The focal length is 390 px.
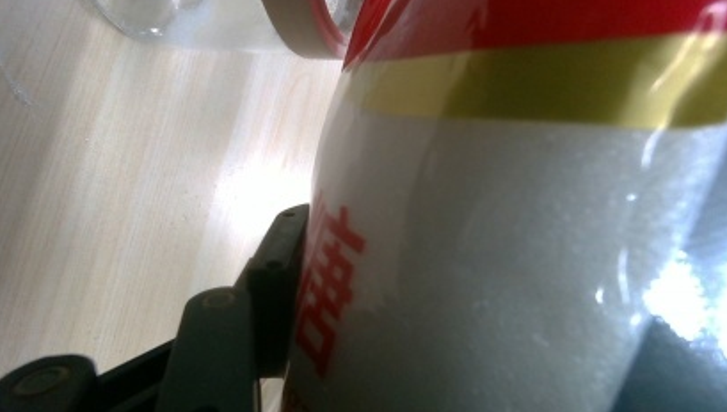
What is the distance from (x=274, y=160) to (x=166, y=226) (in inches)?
4.38

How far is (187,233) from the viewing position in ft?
0.720

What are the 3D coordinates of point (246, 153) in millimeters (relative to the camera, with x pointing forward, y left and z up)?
(261, 80, 36)

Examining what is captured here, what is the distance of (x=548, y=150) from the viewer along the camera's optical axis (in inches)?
2.01

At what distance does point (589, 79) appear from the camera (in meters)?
0.049

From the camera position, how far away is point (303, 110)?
0.326 metres

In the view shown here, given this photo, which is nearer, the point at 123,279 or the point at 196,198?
the point at 123,279

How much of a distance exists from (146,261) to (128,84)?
8.7cm

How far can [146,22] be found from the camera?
0.552 feet

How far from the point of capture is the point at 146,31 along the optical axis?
6.68 inches

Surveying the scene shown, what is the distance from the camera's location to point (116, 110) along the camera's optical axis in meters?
0.164

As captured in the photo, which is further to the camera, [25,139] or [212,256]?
[212,256]

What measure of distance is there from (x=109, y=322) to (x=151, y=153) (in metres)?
0.083

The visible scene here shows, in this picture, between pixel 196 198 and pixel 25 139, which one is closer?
pixel 25 139

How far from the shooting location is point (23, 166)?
13.4 cm

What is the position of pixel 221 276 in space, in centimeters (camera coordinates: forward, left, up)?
(25.7, 9.5, -4.7)

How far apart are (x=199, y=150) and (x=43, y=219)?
3.43 inches

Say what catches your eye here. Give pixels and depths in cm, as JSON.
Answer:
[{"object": "bag", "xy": [516, 242], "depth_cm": 5.3}]
